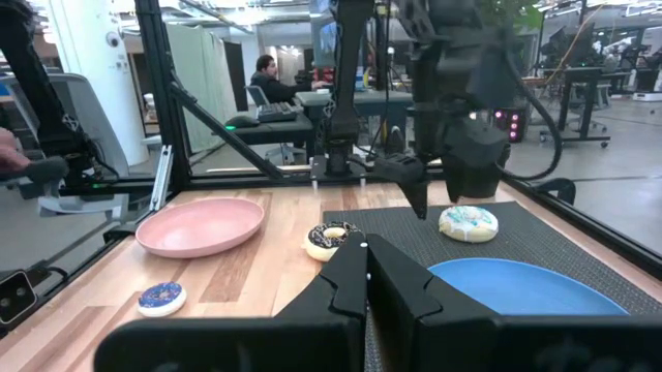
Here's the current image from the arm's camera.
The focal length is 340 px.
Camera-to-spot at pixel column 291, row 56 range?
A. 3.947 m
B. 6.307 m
A. 3.947 m
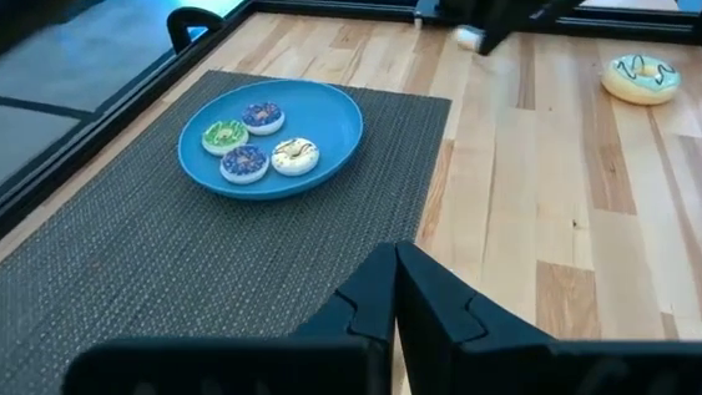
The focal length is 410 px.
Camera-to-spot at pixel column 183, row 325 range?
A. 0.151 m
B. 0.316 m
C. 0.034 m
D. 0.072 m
B. 0.316 m
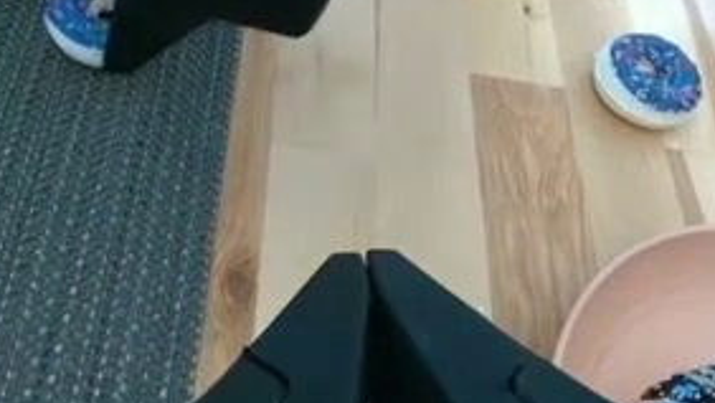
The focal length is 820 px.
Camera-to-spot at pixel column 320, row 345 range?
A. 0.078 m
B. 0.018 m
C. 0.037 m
A. 0.078 m
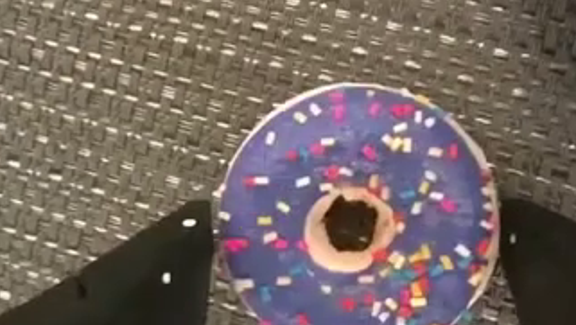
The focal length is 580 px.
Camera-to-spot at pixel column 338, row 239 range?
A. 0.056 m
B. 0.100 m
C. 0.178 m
B. 0.100 m
